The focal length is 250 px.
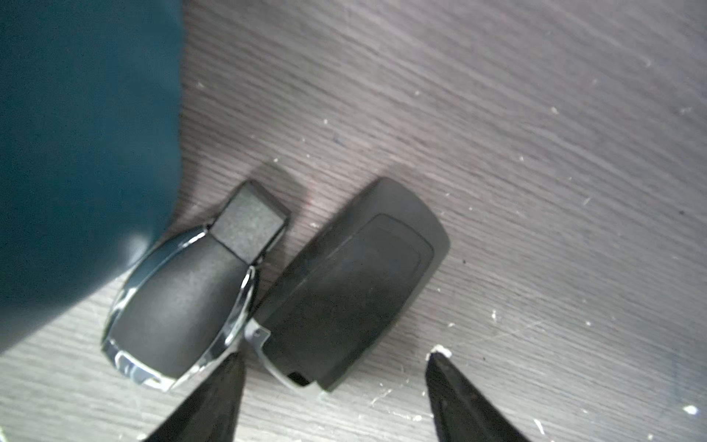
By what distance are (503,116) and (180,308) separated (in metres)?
0.121

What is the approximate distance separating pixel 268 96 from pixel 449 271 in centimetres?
8.6

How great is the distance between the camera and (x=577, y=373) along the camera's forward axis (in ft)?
0.353

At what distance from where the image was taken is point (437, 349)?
10.0 cm

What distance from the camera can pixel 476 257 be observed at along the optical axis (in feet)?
0.309

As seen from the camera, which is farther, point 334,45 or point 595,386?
point 595,386

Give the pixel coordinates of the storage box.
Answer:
(76, 153)

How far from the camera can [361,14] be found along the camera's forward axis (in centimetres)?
7.8

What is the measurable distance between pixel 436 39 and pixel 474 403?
102 millimetres

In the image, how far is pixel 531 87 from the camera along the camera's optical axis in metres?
0.086

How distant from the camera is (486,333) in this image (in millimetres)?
100

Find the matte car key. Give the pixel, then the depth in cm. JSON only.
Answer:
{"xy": [346, 283], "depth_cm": 7.7}

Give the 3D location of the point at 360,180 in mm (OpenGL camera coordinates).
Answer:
(6, 14, -86)

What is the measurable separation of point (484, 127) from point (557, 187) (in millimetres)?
36

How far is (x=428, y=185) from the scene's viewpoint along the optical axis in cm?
8.8

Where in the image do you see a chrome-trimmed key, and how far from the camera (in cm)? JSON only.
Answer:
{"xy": [180, 302], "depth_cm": 7.4}

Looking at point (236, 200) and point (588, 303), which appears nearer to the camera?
point (236, 200)

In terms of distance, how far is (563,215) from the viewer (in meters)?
0.095

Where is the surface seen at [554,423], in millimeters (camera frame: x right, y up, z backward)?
(95, -84, -111)
